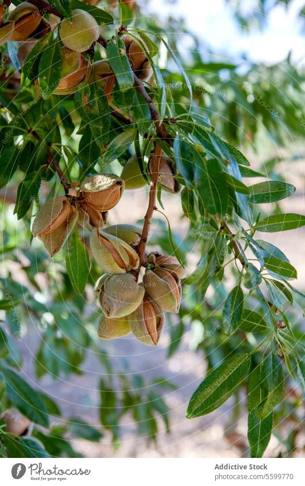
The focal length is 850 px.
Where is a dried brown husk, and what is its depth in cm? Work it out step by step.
Pixel: (147, 321)
Edges: (145, 294), (148, 345)
Span in the image = √((148 - 145)² + (345 - 294)²) = 51 px
Physical span ≈ 3.6 cm
Depth = focal length × physical span / span in the image = 850 × 3.6 / 51 = 60.0 cm
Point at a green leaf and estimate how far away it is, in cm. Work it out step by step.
Pixel: (270, 384)
Edges: (265, 417), (274, 354)
Span in the image = √((274 - 265)² + (417 - 354)²) = 64 px
Physical span ≈ 4.5 cm
Depth = focal length × physical span / span in the image = 850 × 4.5 / 64 = 59.8 cm
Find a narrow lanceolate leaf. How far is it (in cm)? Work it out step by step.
Pixel: (254, 421)
Edges: (254, 368), (259, 457)
Span in the image = √((259 - 254)² + (457 - 368)²) = 89 px
Physical span ≈ 6.3 cm
Depth = focal length × physical span / span in the image = 850 × 6.3 / 89 = 60.2 cm
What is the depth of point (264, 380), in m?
0.603
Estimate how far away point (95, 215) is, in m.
0.628
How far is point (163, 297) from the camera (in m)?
0.595
